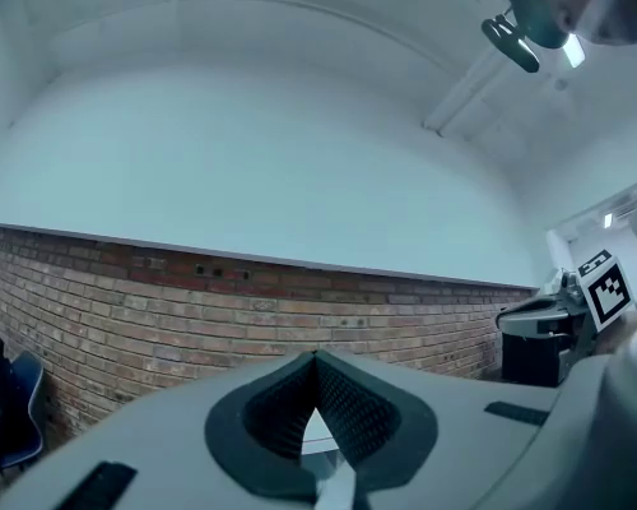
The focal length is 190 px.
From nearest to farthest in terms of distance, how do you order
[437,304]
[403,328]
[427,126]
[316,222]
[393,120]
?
[316,222], [403,328], [437,304], [393,120], [427,126]

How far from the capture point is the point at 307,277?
0.858 metres

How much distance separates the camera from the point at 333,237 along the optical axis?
80.9cm

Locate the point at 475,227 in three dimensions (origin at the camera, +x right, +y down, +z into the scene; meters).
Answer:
(1.204, -0.216, 1.249)

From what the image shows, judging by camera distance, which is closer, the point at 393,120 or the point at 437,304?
the point at 437,304

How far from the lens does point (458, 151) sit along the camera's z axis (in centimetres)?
156.3

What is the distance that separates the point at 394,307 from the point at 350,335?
287 mm

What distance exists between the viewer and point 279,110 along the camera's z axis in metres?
0.947

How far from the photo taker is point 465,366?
99.9cm

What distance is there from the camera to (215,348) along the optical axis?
650 mm

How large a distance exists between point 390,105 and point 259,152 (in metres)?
1.334

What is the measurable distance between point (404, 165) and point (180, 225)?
4.209 ft

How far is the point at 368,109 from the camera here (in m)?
1.233

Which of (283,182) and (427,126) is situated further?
(427,126)

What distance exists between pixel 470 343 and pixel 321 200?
1360mm

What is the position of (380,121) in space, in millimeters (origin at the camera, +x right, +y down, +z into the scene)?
(456, -969, 1220)

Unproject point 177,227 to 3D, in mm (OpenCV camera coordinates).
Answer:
(-525, -107, 616)

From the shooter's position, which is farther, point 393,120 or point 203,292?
point 393,120

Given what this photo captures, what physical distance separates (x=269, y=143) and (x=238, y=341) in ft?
2.991

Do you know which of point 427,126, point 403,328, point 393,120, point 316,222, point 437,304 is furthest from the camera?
point 427,126

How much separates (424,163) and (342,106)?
2.318 feet

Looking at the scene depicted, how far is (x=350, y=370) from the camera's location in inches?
3.25

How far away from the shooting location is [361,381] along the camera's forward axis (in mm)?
72
